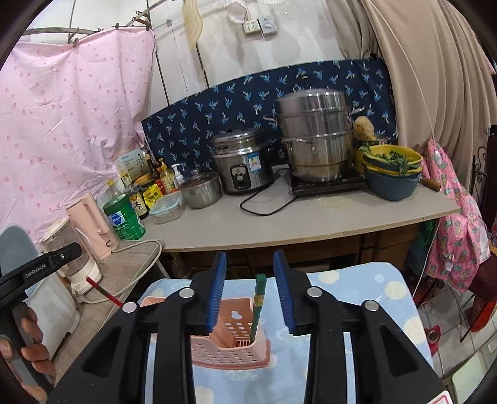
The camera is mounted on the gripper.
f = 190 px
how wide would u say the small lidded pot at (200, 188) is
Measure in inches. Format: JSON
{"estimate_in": 6.8}
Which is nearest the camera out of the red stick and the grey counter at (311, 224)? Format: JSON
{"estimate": "red stick"}
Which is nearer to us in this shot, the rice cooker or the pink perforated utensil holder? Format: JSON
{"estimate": "pink perforated utensil holder"}
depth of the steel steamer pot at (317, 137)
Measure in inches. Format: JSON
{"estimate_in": 21.7}
